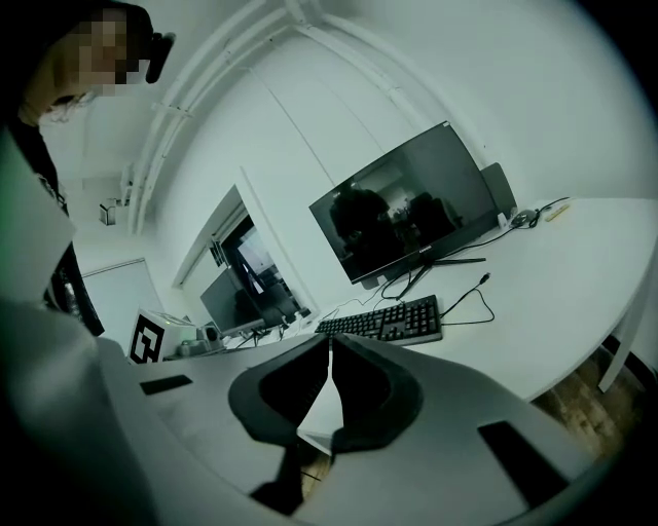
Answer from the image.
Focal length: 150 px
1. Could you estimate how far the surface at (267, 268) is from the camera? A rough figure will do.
approximately 1411 millimetres
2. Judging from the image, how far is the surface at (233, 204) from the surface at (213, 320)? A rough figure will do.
approximately 960 millimetres
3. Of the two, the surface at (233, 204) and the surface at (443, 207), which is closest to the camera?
the surface at (443, 207)
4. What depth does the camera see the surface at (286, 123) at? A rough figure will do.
approximately 778 millimetres
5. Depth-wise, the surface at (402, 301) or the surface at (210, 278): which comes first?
the surface at (402, 301)
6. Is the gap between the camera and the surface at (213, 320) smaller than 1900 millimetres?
yep
